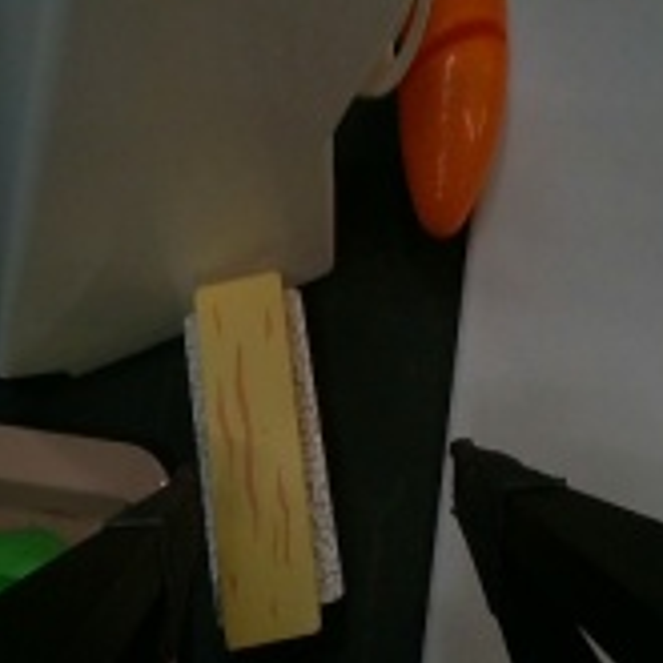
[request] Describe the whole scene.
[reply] A dimly lit dark surface holds a yellow block with reddish wavy streaks and speckled pale edges, next to a large pale object. A shiny orange tapered object lies near the top, beside a pale surface on the right. Dark gripper fingers reach in from the bottom corners, and part of a pinkish container with something green in it shows at the lower left.
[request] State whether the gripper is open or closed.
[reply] It is open.
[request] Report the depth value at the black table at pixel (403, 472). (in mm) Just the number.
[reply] 192
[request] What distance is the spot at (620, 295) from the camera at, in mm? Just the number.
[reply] 201
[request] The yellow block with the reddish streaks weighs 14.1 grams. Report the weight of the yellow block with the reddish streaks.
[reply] The yellow block weighs 14.1 grams.
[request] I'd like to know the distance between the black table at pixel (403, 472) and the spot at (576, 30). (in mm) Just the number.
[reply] 129
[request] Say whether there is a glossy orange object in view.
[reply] Yes, there is.
